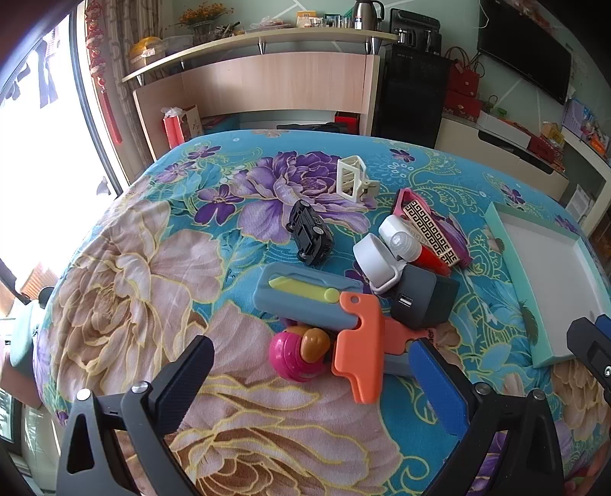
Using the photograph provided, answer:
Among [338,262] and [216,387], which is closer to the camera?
[216,387]

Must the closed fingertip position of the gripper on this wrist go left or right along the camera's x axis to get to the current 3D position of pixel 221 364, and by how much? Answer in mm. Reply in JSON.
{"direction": "left", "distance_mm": 65}

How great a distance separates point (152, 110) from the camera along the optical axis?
873mm

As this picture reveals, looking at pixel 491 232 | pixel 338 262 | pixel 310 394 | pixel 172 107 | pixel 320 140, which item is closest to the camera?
pixel 310 394

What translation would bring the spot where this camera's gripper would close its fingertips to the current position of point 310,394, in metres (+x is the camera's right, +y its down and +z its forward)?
(0.001, 0.051, 0.015)

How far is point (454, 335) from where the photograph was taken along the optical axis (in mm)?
168

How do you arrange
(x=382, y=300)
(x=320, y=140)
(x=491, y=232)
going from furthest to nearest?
(x=320, y=140) > (x=491, y=232) > (x=382, y=300)

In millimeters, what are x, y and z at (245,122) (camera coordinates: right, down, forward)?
(-472, -1075, 1431)

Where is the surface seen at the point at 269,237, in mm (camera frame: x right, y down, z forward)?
(-41, -32, 233)

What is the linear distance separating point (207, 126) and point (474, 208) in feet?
4.870

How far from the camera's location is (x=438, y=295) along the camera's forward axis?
0.143 m

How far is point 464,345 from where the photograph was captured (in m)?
0.161

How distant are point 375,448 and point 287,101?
60.83 inches

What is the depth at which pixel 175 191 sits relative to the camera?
0.285 meters

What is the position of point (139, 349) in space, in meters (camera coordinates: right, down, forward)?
(-0.150, 0.071, 0.157)

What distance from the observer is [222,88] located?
1.075 m

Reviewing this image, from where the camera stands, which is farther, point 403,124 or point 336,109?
point 336,109

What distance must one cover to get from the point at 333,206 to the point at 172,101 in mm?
1486

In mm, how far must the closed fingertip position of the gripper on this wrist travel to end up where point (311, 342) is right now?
9

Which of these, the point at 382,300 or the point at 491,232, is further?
the point at 491,232

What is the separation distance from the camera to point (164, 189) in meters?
0.288

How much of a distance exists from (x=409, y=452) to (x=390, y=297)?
0.397 feet

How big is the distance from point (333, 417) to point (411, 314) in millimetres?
88

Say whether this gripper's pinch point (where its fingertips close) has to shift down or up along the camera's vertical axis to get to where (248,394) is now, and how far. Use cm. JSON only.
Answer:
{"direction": "down", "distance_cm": 5.3}

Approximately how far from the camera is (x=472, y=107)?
921mm

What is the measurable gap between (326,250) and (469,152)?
4.687ft

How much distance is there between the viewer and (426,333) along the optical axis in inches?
5.99
